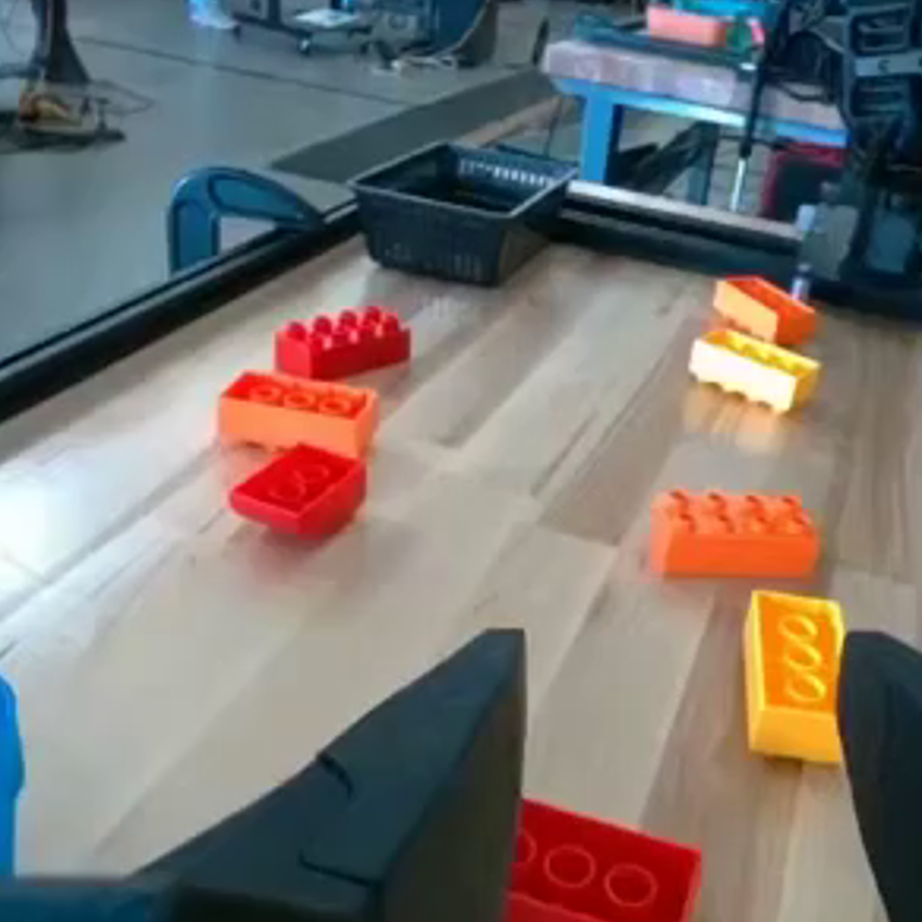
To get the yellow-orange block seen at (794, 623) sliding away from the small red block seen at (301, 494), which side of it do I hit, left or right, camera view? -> Left
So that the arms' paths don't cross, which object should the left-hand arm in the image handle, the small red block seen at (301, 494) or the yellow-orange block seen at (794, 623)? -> The small red block
